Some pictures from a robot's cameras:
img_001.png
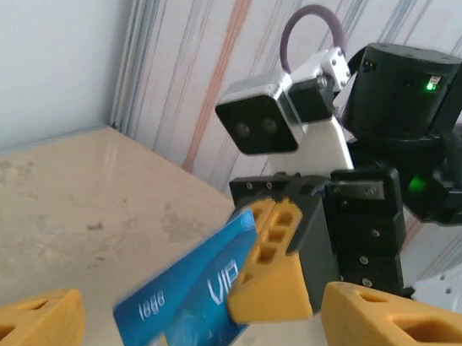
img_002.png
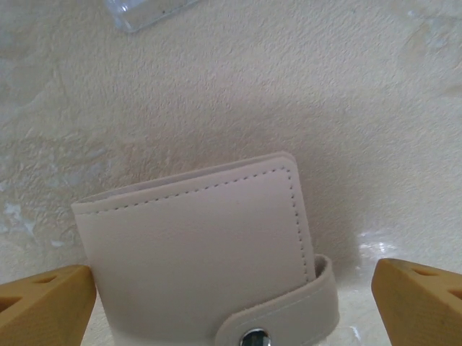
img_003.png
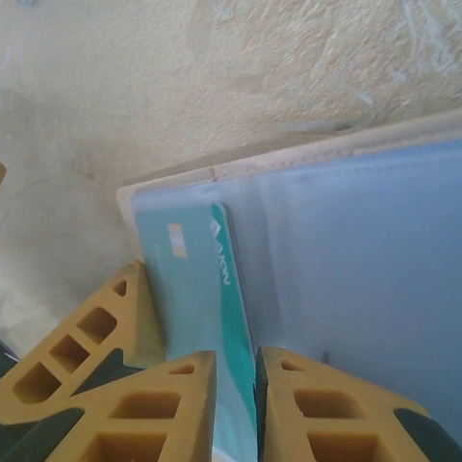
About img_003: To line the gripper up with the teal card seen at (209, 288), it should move 9 mm left and 4 mm up.
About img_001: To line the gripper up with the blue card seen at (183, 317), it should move 6 mm left and 39 mm down.
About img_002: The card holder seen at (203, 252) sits 20 mm from the gripper's fingertips.
